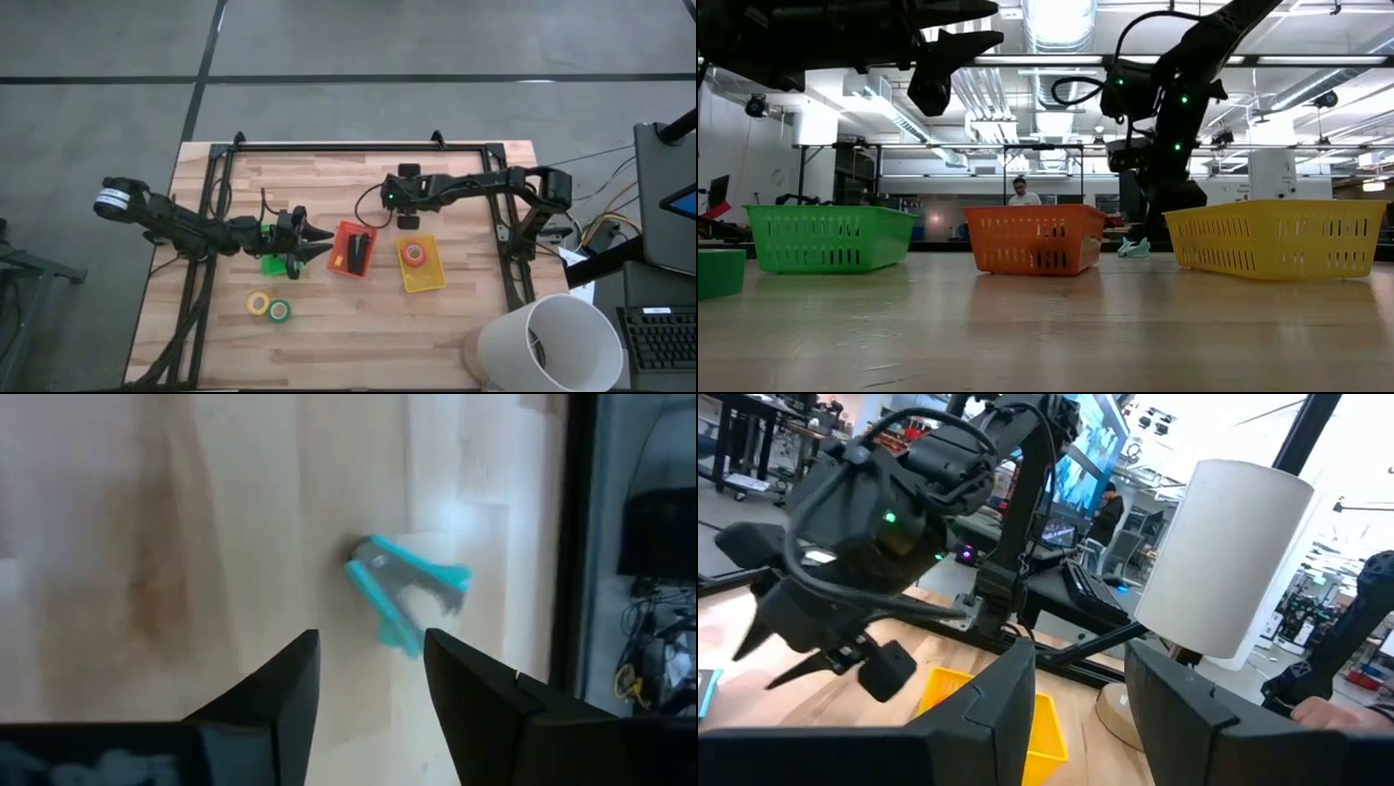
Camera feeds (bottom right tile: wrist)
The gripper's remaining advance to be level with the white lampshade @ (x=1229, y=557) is 35 cm.
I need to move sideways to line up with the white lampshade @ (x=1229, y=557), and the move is 22 cm to the right.
